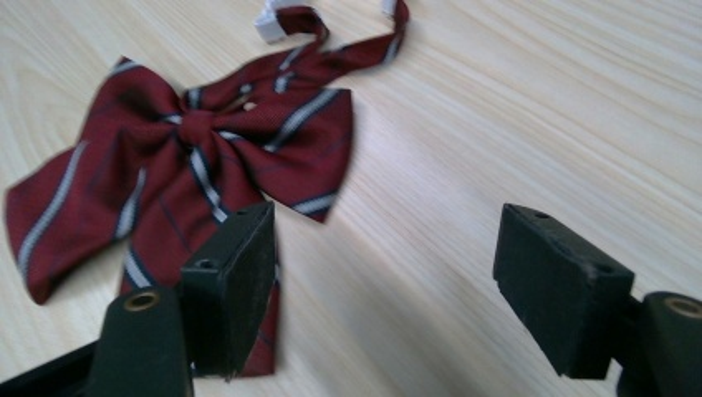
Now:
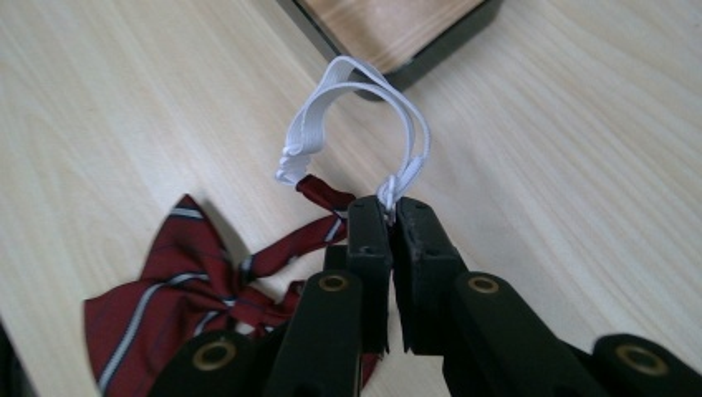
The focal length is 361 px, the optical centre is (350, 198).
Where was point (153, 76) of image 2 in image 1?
out of view
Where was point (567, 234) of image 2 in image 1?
[545, 22]
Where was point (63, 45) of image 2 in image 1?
out of view
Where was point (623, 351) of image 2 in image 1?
on the gripper
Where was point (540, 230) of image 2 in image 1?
[518, 25]
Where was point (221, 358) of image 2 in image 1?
on the gripper
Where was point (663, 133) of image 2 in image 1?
out of view
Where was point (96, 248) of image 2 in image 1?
[52, 132]
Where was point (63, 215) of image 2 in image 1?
[19, 111]
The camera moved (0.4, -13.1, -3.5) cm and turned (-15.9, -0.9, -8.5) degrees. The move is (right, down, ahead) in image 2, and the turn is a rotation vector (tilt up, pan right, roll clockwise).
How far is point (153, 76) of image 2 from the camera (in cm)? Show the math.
Same point in image 1: out of view, so can't triangulate
Depth ≈ 21.0 cm
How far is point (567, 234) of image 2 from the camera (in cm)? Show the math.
Same point in image 1: (545, 22)
Lens distortion: small
Without the rotation = (545, 22) rotated by (15.9, 0.9, 8.5) degrees = (628, -87)
Disparity in y = -87 - 234 = -321 px
Pixels from centre = -87 - 198 = -285 px
Depth = (focal length · move down - pixels from centre · move ahead) / disparity = (361 · (-13.1) - (-285) · (-3.5)) / (-321) = (-4729.1 - 997.5) / (-321) = -5726.6 / (-321) = 17.8 cm
